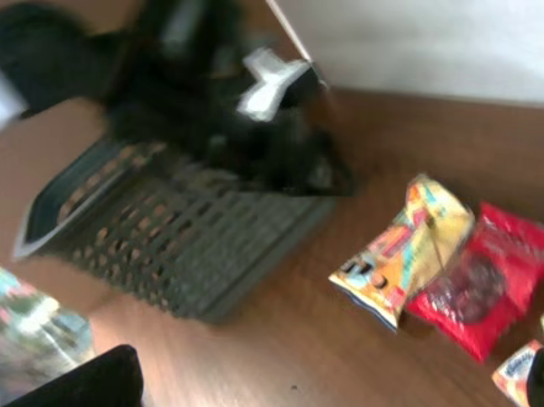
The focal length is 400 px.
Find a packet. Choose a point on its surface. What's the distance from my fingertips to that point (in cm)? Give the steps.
Where the fingertips would meet: pixel (332, 367), depth ≈ 9.5 cm
Packet: pixel (392, 269), depth ≈ 47.5 cm
Forward = object depth − fingertip depth = 47.5 − 9.5 = 38.0 cm
Right of the fingertips ≈ 7.1 cm
Down from the fingertips ≈ 2.3 cm
Distance = √(forward² + right² + down²) = √(38.0² + 7.1² + 2.3²) = 38.7 cm
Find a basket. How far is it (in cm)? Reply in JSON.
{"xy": [148, 220], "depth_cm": 52.9}
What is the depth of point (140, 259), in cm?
54.8
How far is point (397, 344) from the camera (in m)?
0.461
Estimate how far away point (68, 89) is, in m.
0.264
